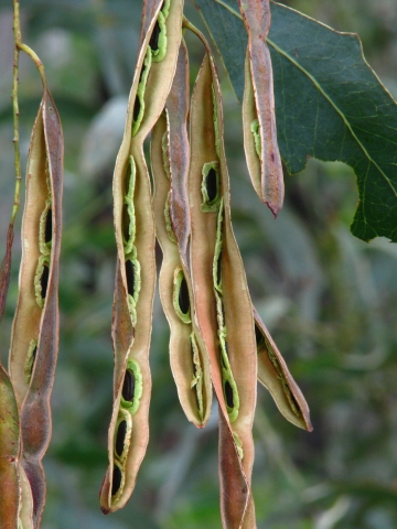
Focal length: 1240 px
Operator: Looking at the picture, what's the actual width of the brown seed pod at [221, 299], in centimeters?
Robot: 1.0
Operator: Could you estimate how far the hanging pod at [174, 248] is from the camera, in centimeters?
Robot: 24.1
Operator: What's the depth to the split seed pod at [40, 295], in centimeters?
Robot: 24.7
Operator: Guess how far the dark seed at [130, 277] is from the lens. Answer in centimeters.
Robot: 23.6
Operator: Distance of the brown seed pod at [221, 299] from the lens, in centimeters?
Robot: 24.0
